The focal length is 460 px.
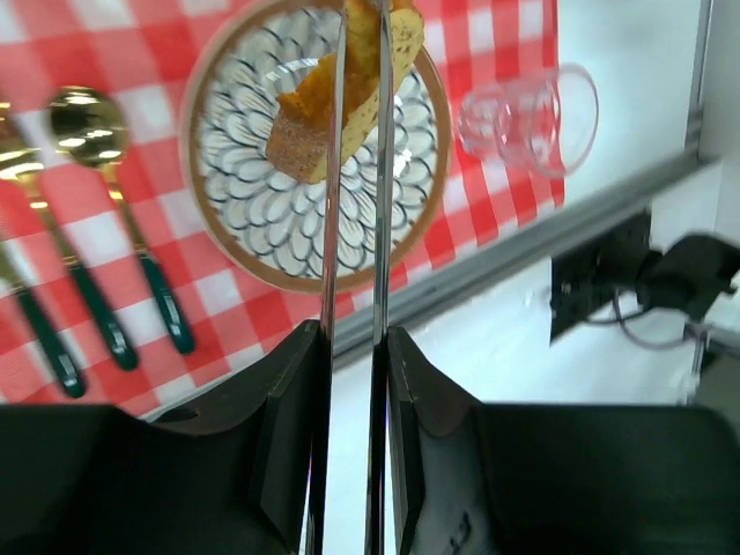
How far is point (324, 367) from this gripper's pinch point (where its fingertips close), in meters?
0.018

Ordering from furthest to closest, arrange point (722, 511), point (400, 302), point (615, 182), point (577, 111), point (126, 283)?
point (615, 182) → point (577, 111) → point (400, 302) → point (126, 283) → point (722, 511)

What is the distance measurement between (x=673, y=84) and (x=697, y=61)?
0.055 m

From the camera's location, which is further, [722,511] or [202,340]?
[202,340]

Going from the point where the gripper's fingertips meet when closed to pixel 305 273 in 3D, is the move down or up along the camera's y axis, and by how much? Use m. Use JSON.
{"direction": "up", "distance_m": 0.023}

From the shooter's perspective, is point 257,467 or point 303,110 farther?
point 303,110

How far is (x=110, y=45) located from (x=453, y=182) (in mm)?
280

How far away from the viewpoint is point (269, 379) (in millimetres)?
95

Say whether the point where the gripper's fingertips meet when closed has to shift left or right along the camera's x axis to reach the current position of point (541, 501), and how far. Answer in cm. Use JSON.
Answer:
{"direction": "right", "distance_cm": 1.7}

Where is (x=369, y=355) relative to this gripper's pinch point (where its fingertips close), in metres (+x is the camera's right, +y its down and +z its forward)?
(0.005, 0.053, 0.280)

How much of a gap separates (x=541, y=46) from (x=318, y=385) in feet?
1.392

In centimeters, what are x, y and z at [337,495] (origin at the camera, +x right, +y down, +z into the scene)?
(-3.4, 21.9, 46.4)

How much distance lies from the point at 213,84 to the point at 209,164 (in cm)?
4.8

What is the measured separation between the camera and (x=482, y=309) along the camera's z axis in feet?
1.615

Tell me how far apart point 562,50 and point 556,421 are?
51.1 centimetres

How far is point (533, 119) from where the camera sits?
39.2 cm

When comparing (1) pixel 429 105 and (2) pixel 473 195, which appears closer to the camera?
(1) pixel 429 105

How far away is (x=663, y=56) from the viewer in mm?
536

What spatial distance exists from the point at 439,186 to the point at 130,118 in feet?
0.751

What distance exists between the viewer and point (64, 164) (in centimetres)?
26.4

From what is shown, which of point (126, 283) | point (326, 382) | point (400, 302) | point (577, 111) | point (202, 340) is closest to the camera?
point (326, 382)

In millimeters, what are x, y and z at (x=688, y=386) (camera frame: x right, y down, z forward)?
(623, 205, 878)

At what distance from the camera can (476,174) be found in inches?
16.95

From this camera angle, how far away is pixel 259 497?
0.233ft

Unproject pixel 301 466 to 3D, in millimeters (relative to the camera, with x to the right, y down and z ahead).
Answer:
(-17, 46, 112)

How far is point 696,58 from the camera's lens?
57.5 cm

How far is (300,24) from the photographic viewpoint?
0.292 m
